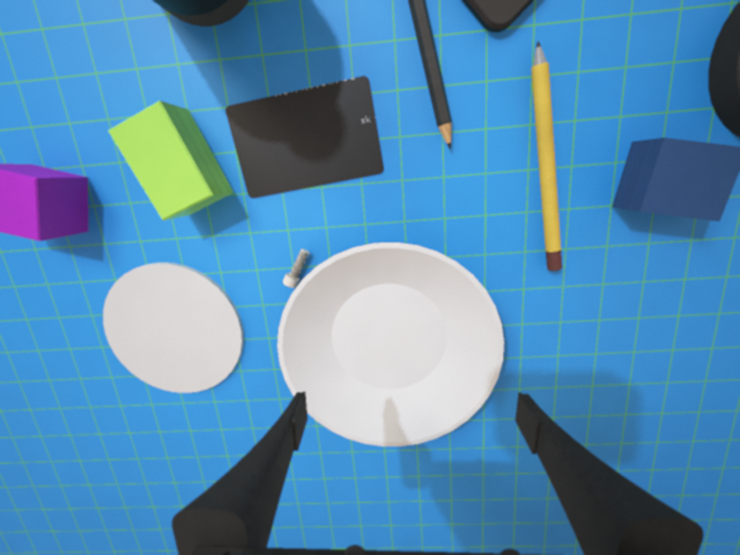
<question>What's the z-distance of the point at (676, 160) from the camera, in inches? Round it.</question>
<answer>7 inches</answer>
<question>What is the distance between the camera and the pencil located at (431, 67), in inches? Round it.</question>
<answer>8 inches</answer>
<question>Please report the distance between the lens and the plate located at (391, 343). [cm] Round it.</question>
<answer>24 centimeters</answer>
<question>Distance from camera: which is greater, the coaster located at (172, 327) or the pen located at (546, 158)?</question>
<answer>the coaster</answer>
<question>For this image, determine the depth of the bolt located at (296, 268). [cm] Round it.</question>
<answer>23 centimeters</answer>
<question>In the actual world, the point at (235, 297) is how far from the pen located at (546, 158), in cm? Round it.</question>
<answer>21 centimeters</answer>
